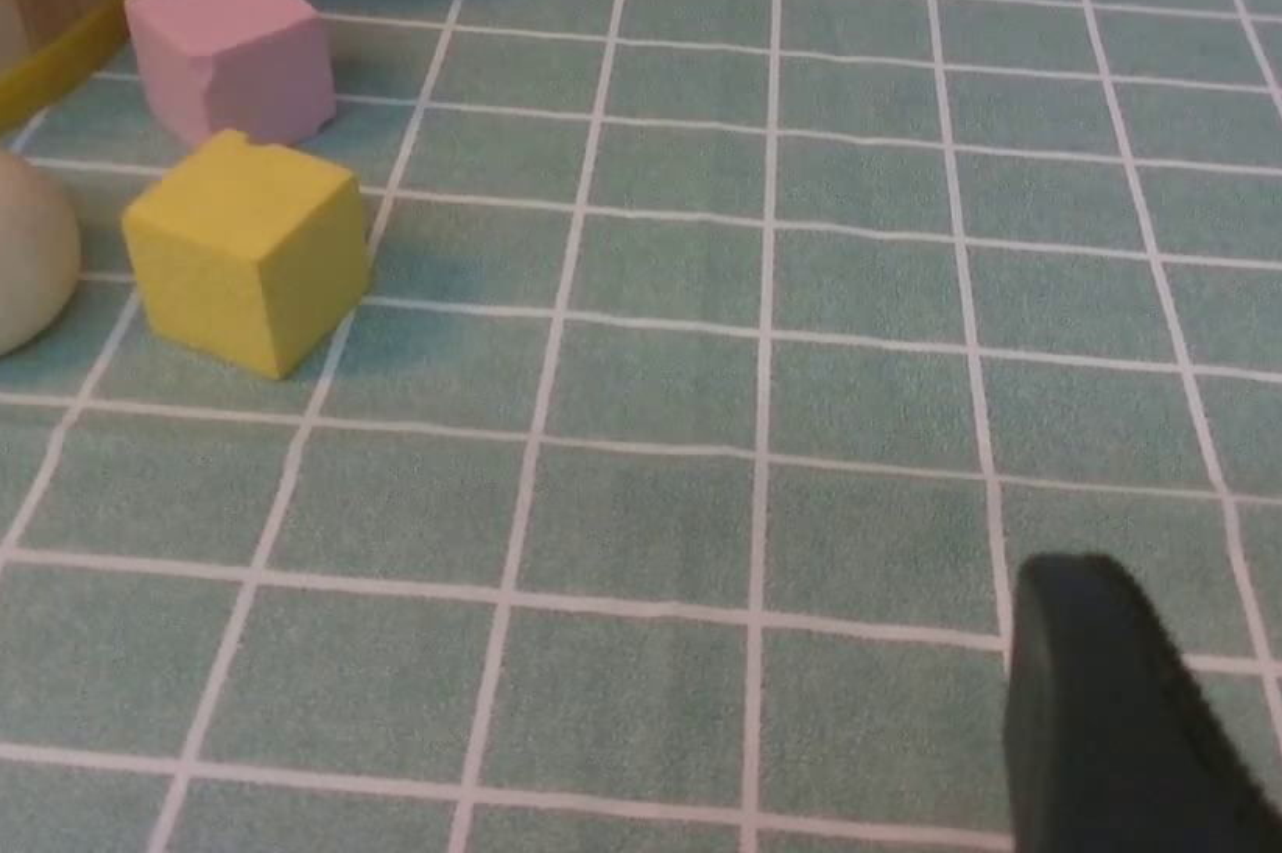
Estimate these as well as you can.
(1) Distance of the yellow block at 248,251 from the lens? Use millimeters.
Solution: About 286 millimeters.
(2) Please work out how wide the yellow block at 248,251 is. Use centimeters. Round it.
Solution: About 5 centimeters.
